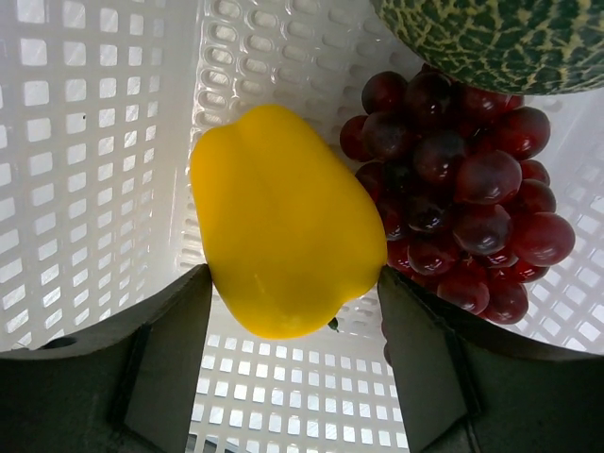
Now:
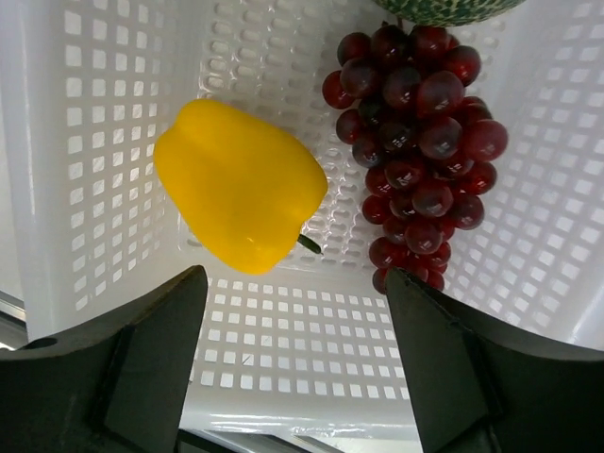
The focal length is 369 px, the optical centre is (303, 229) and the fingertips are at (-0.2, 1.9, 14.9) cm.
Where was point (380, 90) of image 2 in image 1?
[411, 155]
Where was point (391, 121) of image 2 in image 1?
[421, 195]
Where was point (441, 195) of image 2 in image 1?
[475, 295]
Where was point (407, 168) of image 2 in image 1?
[435, 253]
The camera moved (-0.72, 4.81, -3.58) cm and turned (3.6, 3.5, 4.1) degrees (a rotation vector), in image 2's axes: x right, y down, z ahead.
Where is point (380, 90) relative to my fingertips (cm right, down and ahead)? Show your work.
Same point in image 1: (411, 155)
Lens distortion: small
Corrected for the turn = (411, 155) rotated by (-3.6, -3.5, -4.1) degrees = (381, 173)
Disparity in y = 173 - 90 = 83 px
Pixels from centre = 173 - 229 = -56 px
Depth = (focal length * move down - pixels from centre * move ahead) / disparity = (369 * 4.81 - (-56) * (-3.58)) / 83 = (1774.89 - 200.48) / 83 = 1574.41 / 83 = 19.0 cm
Right of the camera = (x - centre x) * depth / focal length = (380 - 303) * 19.0 / 369 = 4.0 cm
Down from the camera = (y - centre y) * depth / focal length = (90 - 229) * 19.0 / 369 = -7.2 cm
From the fingertips = (right, down, depth) - fingertips = (4.0, -7.2, 19.0) - (-0.2, 1.9, 14.9) = (4.2, -9.1, 4.1) cm
Between the fingers? no
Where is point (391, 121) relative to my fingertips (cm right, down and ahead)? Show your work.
Same point in image 1: (421, 195)
Lens distortion: small
Corrected for the turn = (421, 195) rotated by (-3.6, -3.5, -4.1) degrees = (394, 211)
Disparity in y = 211 - 121 = 90 px
Pixels from centre = 211 - 229 = -18 px
Depth = (focal length * move down - pixels from centre * move ahead) / disparity = (369 * 4.81 - (-18) * (-3.58)) / 90 = (1774.89 - 64.44) / 90 = 1710.45 / 90 = 19.0 cm
Right of the camera = (x - centre x) * depth / focal length = (391 - 303) * 19.0 / 369 = 4.5 cm
Down from the camera = (y - centre y) * depth / focal length = (121 - 229) * 19.0 / 369 = -5.6 cm
From the fingertips = (right, down, depth) - fingertips = (4.5, -5.6, 19.0) - (-0.2, 1.9, 14.9) = (4.7, -7.5, 4.1) cm
Between the fingers? no
